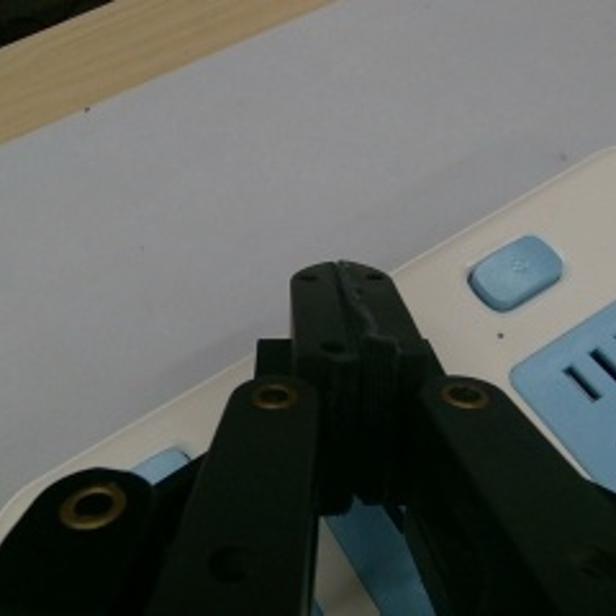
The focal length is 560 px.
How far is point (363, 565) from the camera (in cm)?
9.0
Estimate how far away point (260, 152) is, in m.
0.184
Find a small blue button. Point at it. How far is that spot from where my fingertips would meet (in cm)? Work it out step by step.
Where the fingertips would meet: pixel (345, 345), depth ≈ 11.4 cm
Small blue button: pixel (519, 270), depth ≈ 11.4 cm
Ahead = object depth - fingertip depth = 11.4 - 11.4 = 0.0 cm
Right of the fingertips ≈ 3.6 cm
Down from the fingertips ≈ -1.5 cm
Straight-line distance = √(ahead² + right² + down²) = √(0.0² + 3.6² + (-1.5)²) = 3.9 cm
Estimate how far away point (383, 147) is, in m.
0.179
